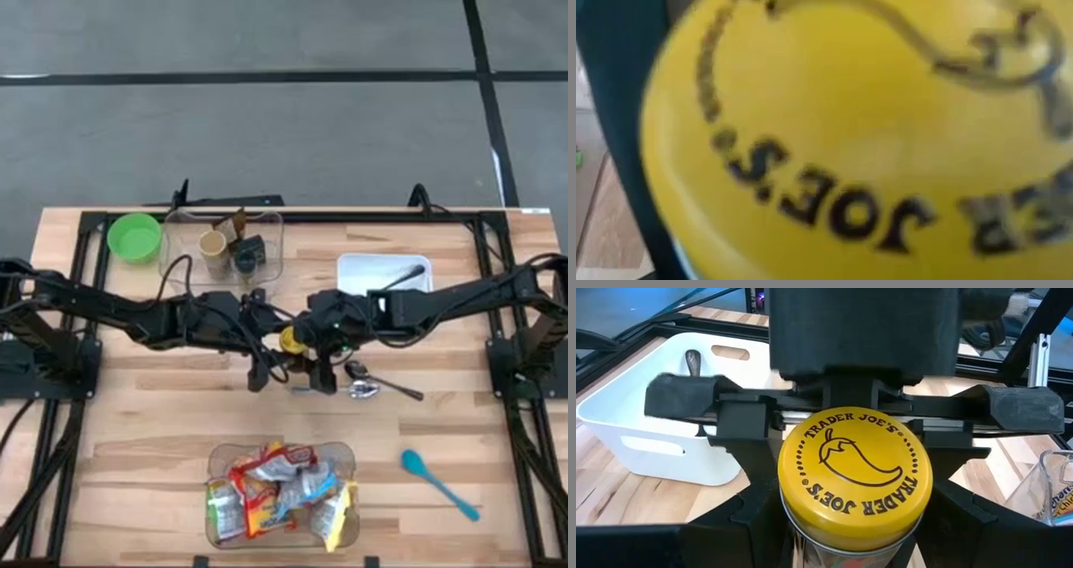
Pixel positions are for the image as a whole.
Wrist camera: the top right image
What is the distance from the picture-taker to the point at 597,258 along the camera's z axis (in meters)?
0.217

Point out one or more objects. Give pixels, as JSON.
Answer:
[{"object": "lid", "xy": [913, 148]}]

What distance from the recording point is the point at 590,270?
8.40 inches

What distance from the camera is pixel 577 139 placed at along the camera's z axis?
26.1 cm

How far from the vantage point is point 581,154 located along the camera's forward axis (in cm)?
25.3

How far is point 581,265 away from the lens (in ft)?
0.706

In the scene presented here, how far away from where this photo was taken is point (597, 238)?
22.3cm

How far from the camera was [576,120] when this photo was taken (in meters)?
0.271
